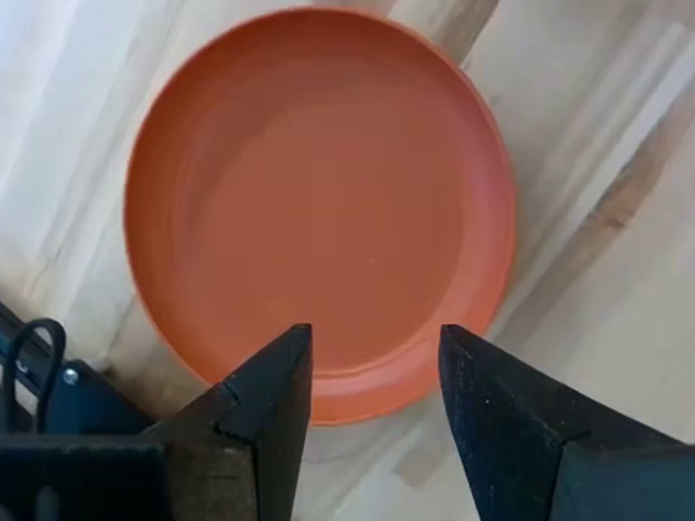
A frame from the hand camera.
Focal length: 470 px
the spot at 93,310 distance from lens: 30.1 cm
depth reading for the spot at 355,427: 25.8 cm
depth excess of the spot at 97,39 over the spot at 449,336: 18.3 cm
the spot at 579,146 depth: 21.6 cm
the spot at 396,381 → the spot at 355,427 length: 4.6 cm
Euclidean the spot at 359,159–the spot at 449,336: 15.5 cm
